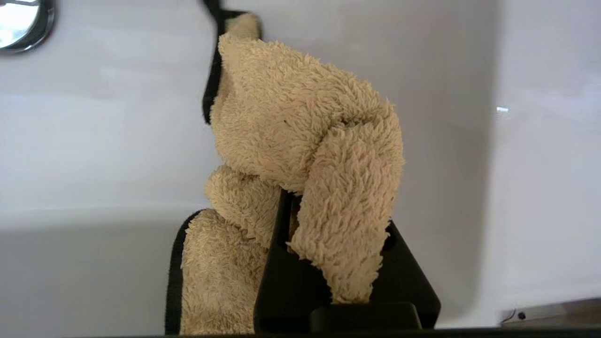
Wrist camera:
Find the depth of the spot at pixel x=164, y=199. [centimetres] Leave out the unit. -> 23.0
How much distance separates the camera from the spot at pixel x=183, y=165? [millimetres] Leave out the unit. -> 230
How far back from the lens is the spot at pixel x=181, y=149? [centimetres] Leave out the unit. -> 23.0
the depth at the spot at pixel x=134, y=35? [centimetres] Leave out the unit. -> 22.6
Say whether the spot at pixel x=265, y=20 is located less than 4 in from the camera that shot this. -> No.
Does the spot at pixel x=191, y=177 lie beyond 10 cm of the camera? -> Yes.
